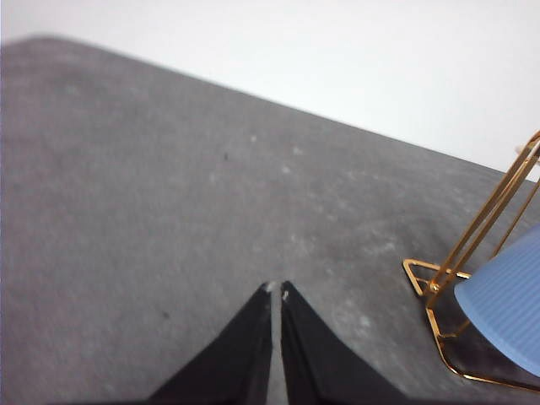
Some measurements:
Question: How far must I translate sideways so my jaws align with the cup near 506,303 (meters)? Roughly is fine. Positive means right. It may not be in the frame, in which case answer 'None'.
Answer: 0.15

